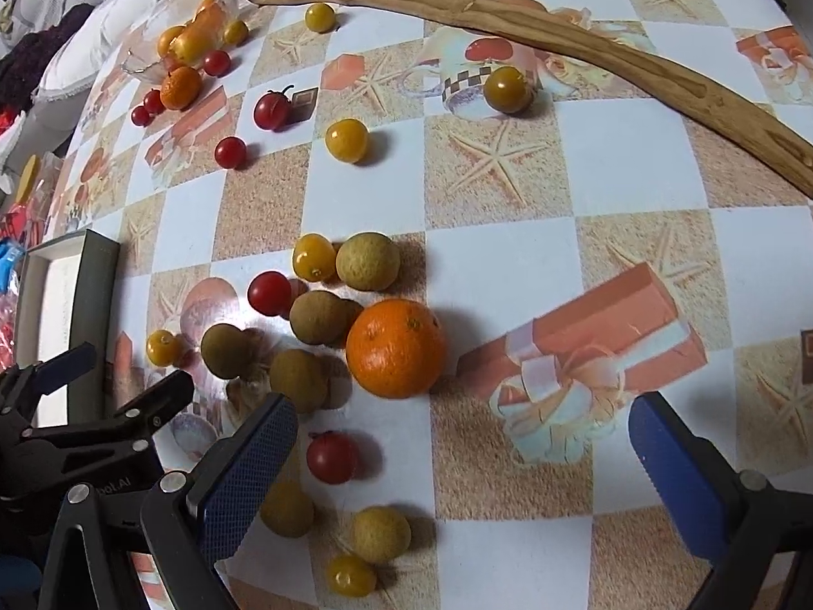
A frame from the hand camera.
(1) To shift a digital zoom from framing the tan fruit at (x=369, y=258) to framing the long wooden back scratcher, which horizontal direction must the view pan in the image, left or right?
A. right
B. left
Solution: A. right
(2) Sweeping your gaze down the frame from its upper edge, which would you notice first, the long wooden back scratcher or the red tomato at (x=269, y=293)?
A. the red tomato
B. the long wooden back scratcher
Solution: B. the long wooden back scratcher
(3) Seen from the camera, does reaching the red tomato at (x=269, y=293) from its left put the hand between the long wooden back scratcher and the red tomato at (x=269, y=293)?
A. no
B. yes
Solution: A. no
(4) To set a sponge in the same half of the image as the red tomato at (x=269, y=293), should the robot put it in the right or left half?
A. left
B. right
Solution: A. left
